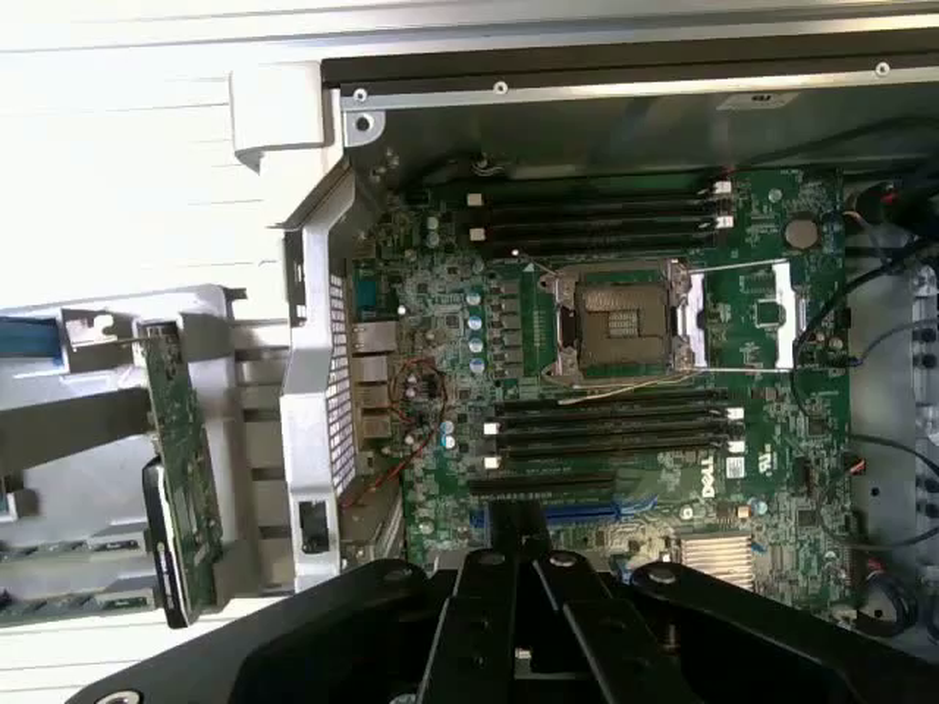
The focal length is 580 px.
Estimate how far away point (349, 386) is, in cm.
29.9
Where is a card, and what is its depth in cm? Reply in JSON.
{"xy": [184, 456], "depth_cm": 32.7}
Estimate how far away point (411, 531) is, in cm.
36.8
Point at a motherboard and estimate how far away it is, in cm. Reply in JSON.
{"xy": [618, 336], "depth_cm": 36.0}
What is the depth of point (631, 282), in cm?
35.8
